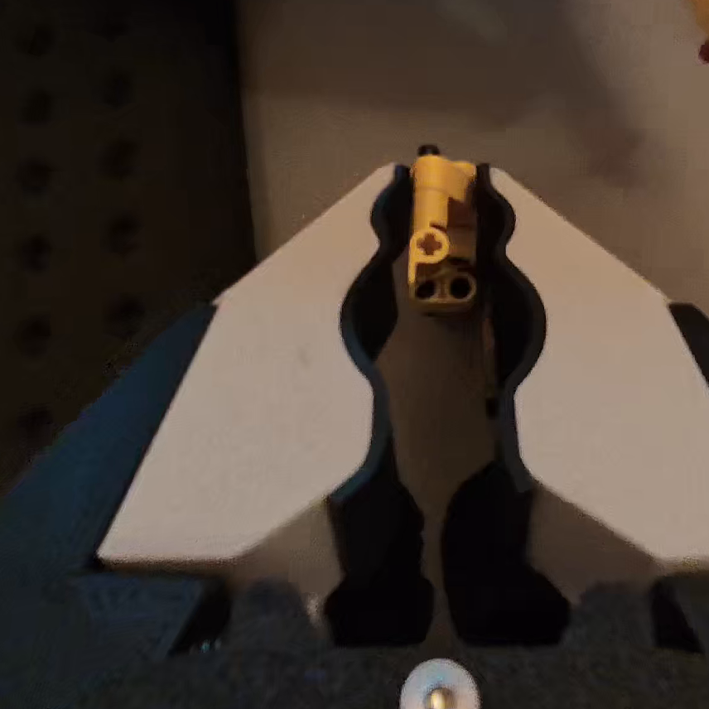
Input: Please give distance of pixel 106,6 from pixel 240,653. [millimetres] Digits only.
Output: 187
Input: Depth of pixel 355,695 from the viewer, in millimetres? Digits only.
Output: 56
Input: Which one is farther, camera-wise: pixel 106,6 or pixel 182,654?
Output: pixel 106,6
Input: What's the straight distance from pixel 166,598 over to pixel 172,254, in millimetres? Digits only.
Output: 117
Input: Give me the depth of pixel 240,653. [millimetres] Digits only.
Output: 59
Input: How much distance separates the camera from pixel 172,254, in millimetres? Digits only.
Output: 172
